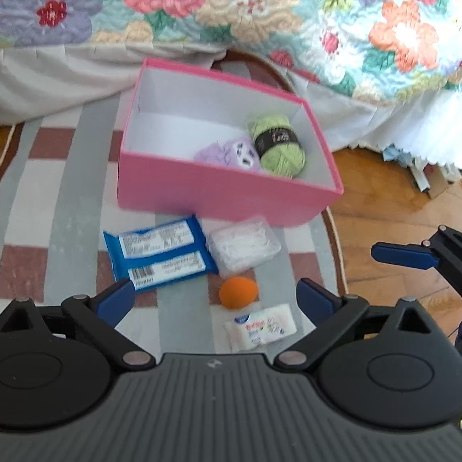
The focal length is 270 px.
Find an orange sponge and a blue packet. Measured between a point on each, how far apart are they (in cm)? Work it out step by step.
Orange sponge: at (238, 291), depth ≈ 29.7 cm
Blue packet: at (161, 254), depth ≈ 30.0 cm
Gap in the image plane ≈ 9.8 cm
Depth gap = 30.0 − 29.7 = 0.3 cm
Total distance = √(gap in the image plane² + depth gap²) = √(9.8² + 0.3²) = 9.8 cm
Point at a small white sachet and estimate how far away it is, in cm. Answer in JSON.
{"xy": [262, 329], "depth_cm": 29.3}
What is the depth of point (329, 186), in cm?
34.8
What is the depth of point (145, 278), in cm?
27.6
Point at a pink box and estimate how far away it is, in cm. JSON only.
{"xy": [228, 199], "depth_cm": 32.2}
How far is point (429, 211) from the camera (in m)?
0.674
